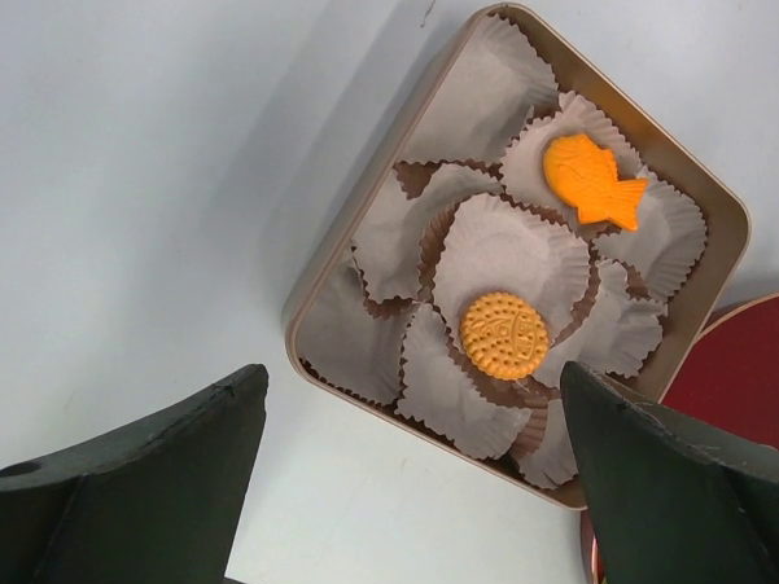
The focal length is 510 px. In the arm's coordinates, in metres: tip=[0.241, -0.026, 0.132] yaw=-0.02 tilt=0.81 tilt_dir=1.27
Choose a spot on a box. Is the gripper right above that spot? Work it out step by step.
Box: at (672, 162)
Where the gripper would land: (353, 327)
Offset right in the image ≈ 0.161 m
Offset up in the image ≈ 0.083 m
Image right, in the arm's axes = (cos(yaw), sin(yaw)) = (cos(-0.02), sin(-0.02)) = (1.000, -0.020)
Image up, in the arm's axes = (-sin(yaw), cos(yaw)) = (0.020, 1.000)
Move = offset right × image right + offset up × image up = 0.161 × (1.000, -0.020) + 0.083 × (0.020, 1.000) = (0.163, 0.080) m
New position = tip + move = (0.241, -0.026) + (0.163, 0.080) = (0.404, 0.054) m
Length of the move = √(0.163² + 0.080²) = 0.182 m
Lined up (within 0.02 m)? 0.182 ≥ 0.02, so no
